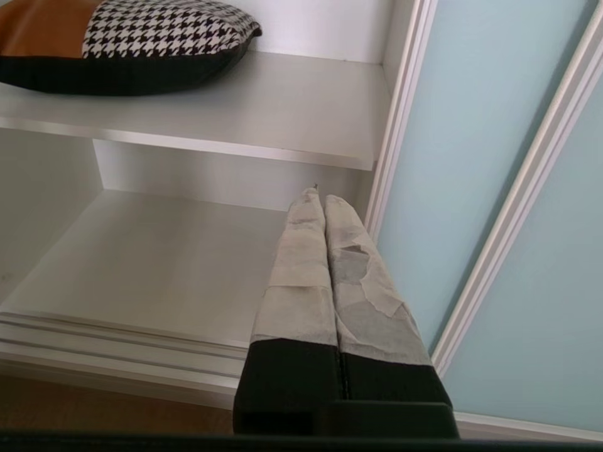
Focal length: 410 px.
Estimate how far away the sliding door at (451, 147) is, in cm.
50.5
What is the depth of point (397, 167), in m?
0.503
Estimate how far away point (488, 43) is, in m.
0.406
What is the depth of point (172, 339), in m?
0.842
